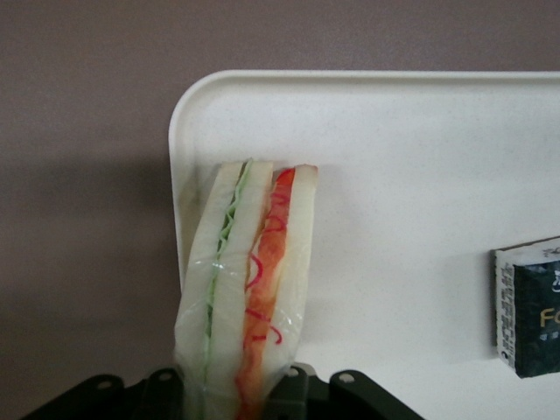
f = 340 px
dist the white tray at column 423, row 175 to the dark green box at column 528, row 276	77mm
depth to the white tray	194mm
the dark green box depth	181mm
